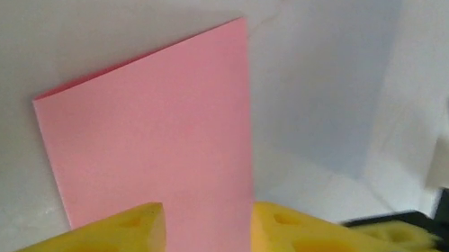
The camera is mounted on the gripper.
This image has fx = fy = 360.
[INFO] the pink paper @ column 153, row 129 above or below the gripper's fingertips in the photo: Above.
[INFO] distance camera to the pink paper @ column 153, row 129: 13.6 centimeters.
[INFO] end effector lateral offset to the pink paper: Left by 2.0 centimeters.
